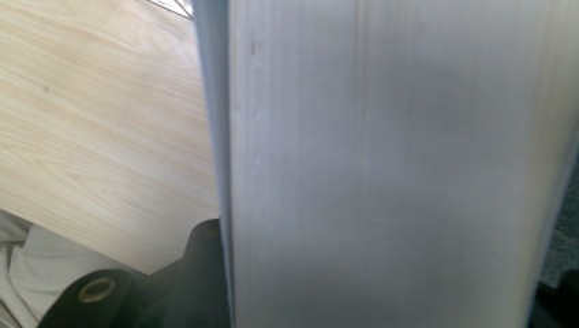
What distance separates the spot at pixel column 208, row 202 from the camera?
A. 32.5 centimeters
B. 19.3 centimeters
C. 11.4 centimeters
A
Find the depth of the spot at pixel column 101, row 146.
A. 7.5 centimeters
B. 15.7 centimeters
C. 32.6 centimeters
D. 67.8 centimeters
C
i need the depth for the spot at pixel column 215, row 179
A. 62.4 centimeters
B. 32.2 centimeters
B
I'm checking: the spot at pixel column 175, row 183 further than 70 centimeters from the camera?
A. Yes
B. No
B
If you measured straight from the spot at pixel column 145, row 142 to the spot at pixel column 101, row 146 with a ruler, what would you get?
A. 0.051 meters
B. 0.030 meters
A
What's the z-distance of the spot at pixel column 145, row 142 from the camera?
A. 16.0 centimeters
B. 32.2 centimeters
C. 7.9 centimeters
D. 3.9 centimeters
B
